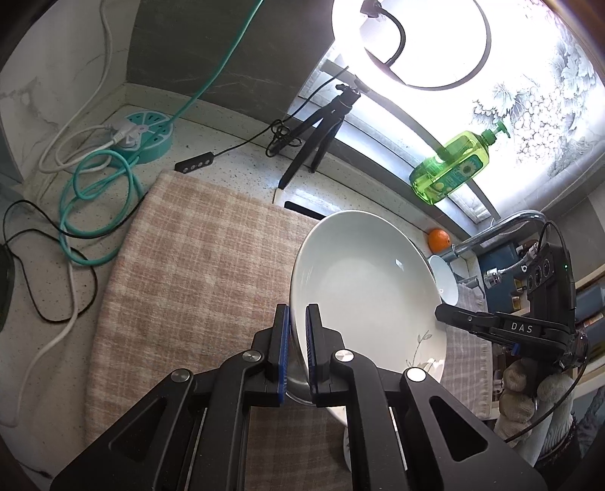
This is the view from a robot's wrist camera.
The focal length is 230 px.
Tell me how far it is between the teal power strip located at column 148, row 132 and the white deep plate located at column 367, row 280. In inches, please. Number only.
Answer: 15.3
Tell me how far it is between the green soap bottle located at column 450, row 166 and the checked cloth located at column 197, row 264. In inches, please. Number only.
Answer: 20.2
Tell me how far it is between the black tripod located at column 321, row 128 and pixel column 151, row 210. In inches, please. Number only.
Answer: 10.7
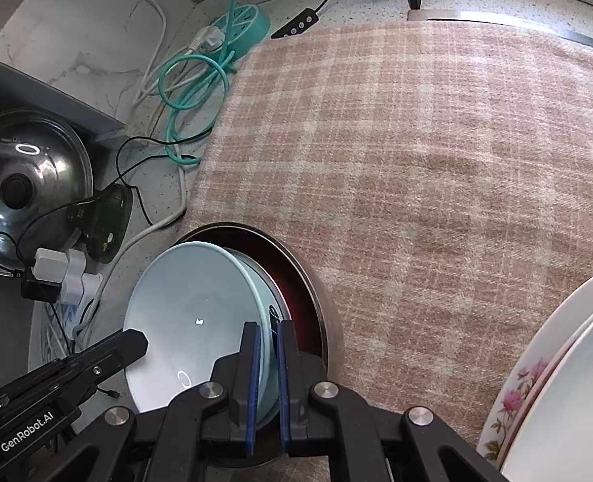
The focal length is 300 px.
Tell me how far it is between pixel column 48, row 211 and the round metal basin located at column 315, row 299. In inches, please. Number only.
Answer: 20.8
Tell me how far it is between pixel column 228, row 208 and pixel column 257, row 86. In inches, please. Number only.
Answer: 5.5
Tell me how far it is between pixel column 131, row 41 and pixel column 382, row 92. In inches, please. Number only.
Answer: 16.5
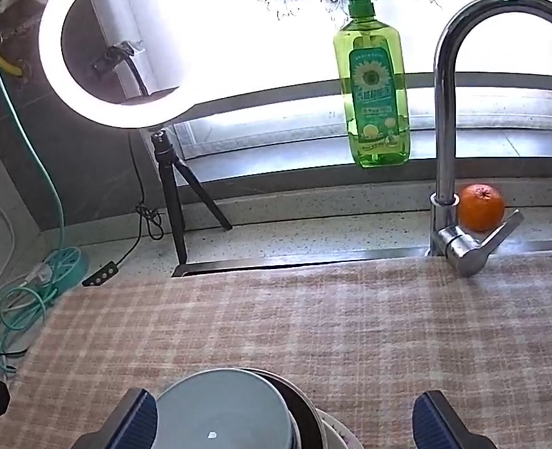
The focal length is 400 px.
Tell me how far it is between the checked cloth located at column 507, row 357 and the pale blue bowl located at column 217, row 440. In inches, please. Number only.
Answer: 11.4
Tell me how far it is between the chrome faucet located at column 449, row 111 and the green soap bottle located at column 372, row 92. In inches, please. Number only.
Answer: 6.0
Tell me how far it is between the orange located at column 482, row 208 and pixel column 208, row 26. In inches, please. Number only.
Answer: 19.2
